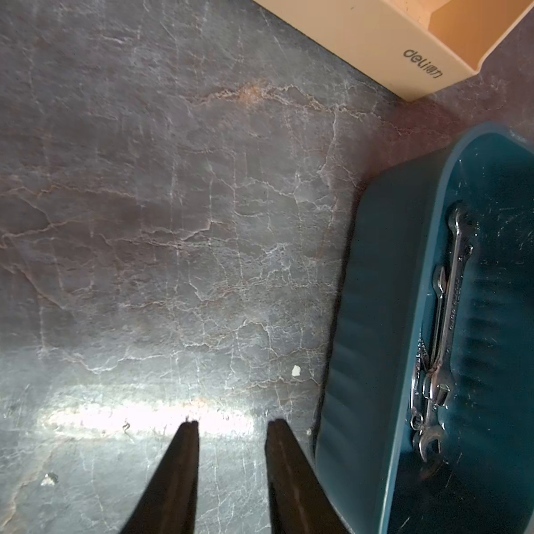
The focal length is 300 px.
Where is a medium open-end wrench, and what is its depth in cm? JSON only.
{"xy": [463, 228], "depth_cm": 24.1}
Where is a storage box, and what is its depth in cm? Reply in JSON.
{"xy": [418, 45], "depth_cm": 16.6}
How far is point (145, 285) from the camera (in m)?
0.155
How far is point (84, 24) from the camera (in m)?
0.137
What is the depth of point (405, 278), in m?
0.150
